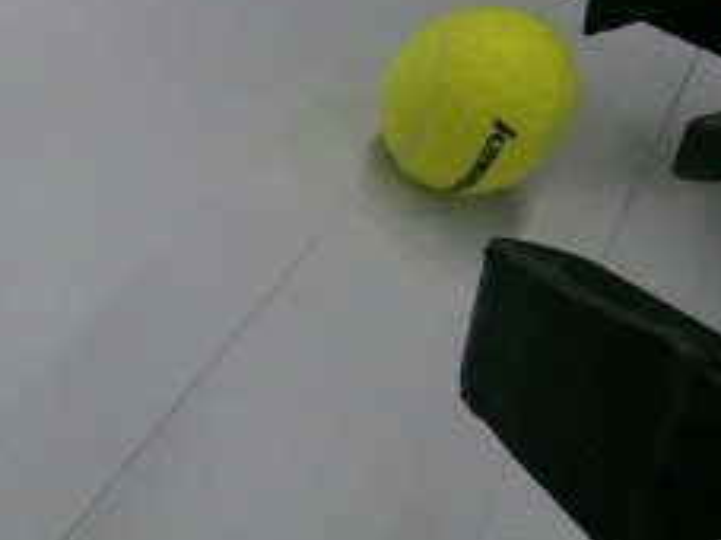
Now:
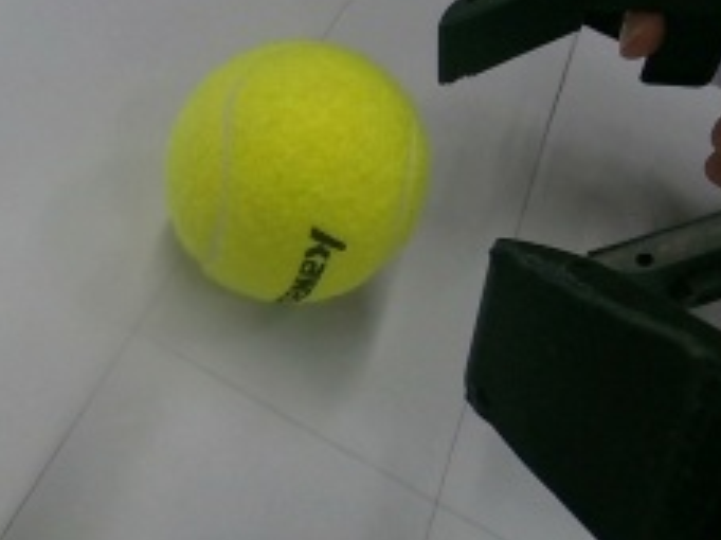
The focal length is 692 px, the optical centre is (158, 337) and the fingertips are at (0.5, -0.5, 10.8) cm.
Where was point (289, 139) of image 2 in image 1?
[486, 58]
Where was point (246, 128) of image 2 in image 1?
[455, 51]
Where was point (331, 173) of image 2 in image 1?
[514, 81]
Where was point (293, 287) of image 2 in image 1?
[473, 169]
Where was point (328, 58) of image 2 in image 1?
[516, 12]
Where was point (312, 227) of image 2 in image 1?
[496, 118]
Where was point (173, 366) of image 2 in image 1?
[373, 227]
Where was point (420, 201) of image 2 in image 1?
[571, 115]
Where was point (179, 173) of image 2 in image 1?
[399, 85]
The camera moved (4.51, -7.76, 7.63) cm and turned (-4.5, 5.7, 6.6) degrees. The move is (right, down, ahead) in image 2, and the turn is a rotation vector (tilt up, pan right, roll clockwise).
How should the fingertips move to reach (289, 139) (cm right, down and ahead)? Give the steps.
Match in image 1: (486, 58)
Lens distortion: small
Corrected for the turn = (486, 58) rotated by (4.5, -5.7, -6.6) degrees = (379, -27)
Shift in y = -27 − 139 = -166 px
Pixels from centre = -27 − 337 = -364 px
Depth = (focal length × move down − pixels from centre × move ahead) ÷ shift = (692 × (-7.76) − (-364) × 7.63) ÷ (-166) = (-5369.92 − (-2777.32)) ÷ (-166) = -2592.6 ÷ (-166) = 15.6 cm
Right of the camera = (x − centre x) × depth ÷ focal length = (289 − 158) × 15.6 ÷ 692 = 3.0 cm
Down from the camera = (y − centre y) × depth ÷ focal length = (139 − 337) × 15.6 ÷ 692 = -4.5 cm
Offset = (right, down, depth) − fingertips = (3.0, -4.5, 15.6) − (0.5, -0.5, 10.8) = (2.5, -4.0, 4.8) cm
Between the fingers? no
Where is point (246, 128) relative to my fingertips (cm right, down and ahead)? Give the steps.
Match in image 1: (455, 51)
Lens distortion: small
Corrected for the turn = (455, 51) rotated by (4.5, -5.7, -6.6) degrees = (349, -32)
Shift in y = -32 − 128 = -160 px
Pixels from centre = -32 − 337 = -369 px
Depth = (focal length × move down − pixels from centre × move ahead) ÷ shift = (692 × (-7.76) − (-369) × 7.63) ÷ (-160) = (-5369.92 − (-2815.47)) ÷ (-160) = -2554.45 ÷ (-160) = 16.0 cm
Right of the camera = (x − centre x) × depth ÷ focal length = (246 − 158) × 16.0 ÷ 692 = 2.0 cm
Down from the camera = (y − centre y) × depth ÷ focal length = (128 − 337) × 16.0 ÷ 692 = -4.8 cm
Offset = (right, down, depth) − fingertips = (2.0, -4.8, 16.0) − (0.5, -0.5, 10.8) = (1.5, -4.3, 5.2) cm
Between the fingers? no
